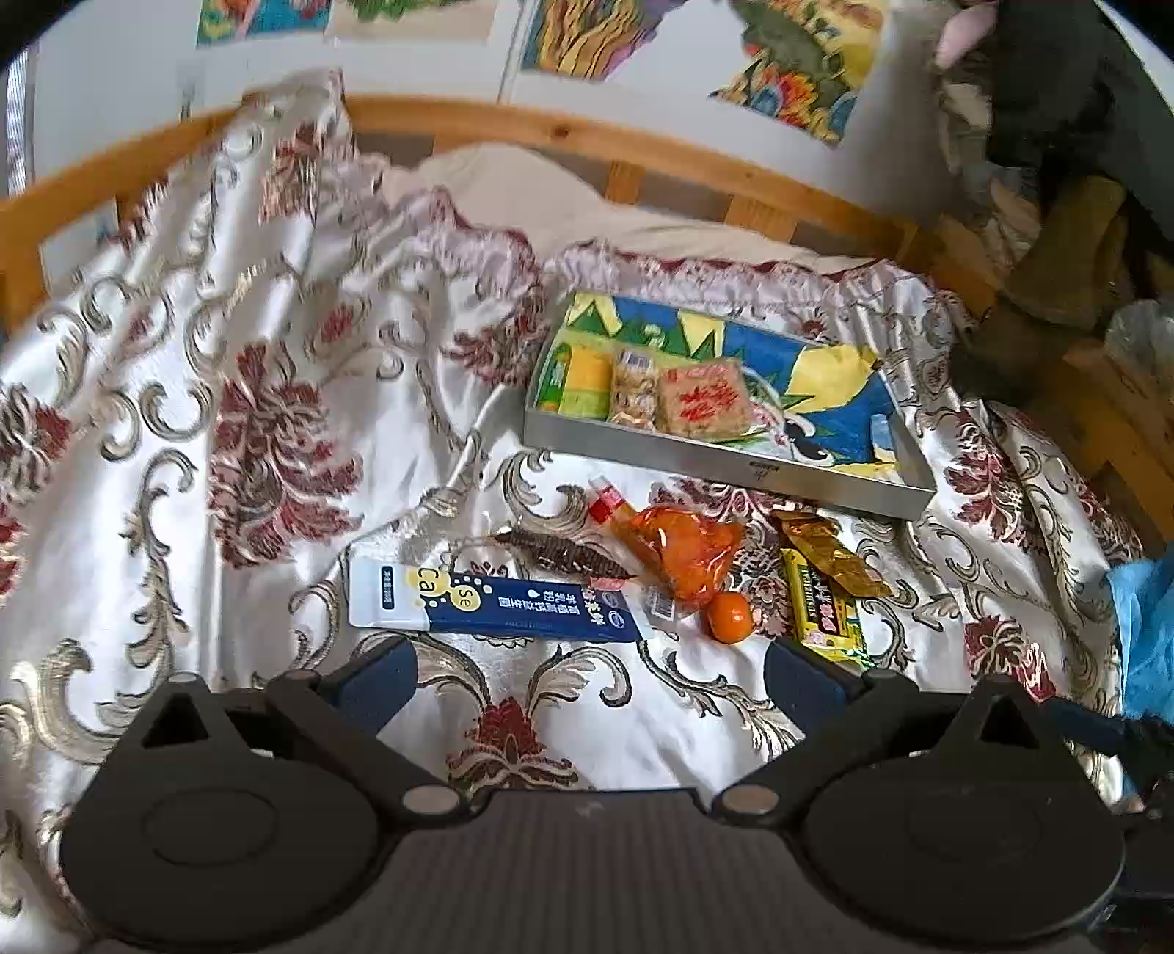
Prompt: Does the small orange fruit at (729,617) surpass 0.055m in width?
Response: no

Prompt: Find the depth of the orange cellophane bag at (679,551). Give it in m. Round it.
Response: roughly 0.33m

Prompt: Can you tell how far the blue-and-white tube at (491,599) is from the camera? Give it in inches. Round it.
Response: roughly 11in

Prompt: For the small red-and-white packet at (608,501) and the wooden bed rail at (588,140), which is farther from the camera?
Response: the wooden bed rail

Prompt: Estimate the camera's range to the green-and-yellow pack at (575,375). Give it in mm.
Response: roughly 491mm

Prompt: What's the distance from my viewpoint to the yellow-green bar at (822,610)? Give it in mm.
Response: roughly 348mm

